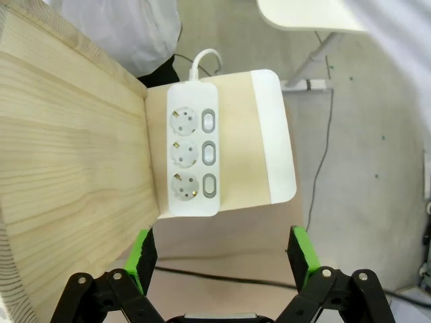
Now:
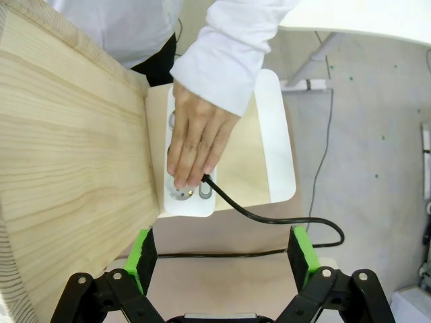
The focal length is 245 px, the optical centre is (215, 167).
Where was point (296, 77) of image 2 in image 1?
[296, 77]
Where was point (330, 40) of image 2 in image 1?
[330, 40]
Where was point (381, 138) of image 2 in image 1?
[381, 138]
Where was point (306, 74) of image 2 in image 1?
[306, 74]
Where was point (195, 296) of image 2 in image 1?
[195, 297]
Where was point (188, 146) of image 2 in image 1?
moved
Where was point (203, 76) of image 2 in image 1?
moved
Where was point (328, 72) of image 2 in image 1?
[328, 72]
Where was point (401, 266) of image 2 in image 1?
[401, 266]
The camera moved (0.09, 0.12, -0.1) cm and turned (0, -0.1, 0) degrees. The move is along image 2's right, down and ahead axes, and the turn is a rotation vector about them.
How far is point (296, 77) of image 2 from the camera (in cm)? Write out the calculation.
Same point in image 1: (296, 77)
Lens distortion: too large to triangulate
Depth ≈ 108.1 cm
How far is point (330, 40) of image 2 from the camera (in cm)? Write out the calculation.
Same point in image 1: (330, 40)
Lens distortion: too large to triangulate
Depth ≈ 65.2 cm
